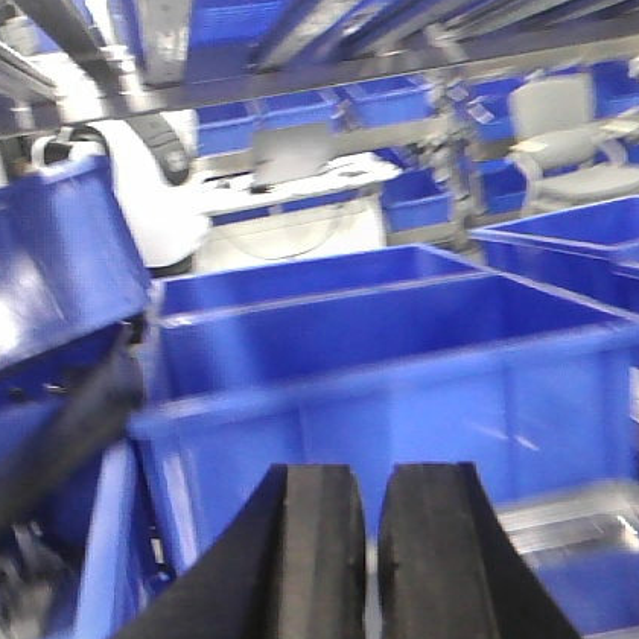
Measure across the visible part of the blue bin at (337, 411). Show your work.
Physical span: about 46.1 cm
Edge pixels: (143, 452), (631, 349)
Span in the image = sqrt((631 - 143)^2 + (452 - 349)^2) = 499 px
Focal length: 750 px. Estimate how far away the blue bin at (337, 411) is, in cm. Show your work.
Distance = focal length * physical span / span in the image = 750 * 46.1 / 499 = 69.3 cm
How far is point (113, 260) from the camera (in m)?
0.832
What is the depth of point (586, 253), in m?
1.008
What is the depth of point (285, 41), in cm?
89.2
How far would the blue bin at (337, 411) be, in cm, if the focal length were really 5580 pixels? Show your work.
Distance = focal length * physical span / span in the image = 5580 * 46.1 / 499 = 515.5 cm
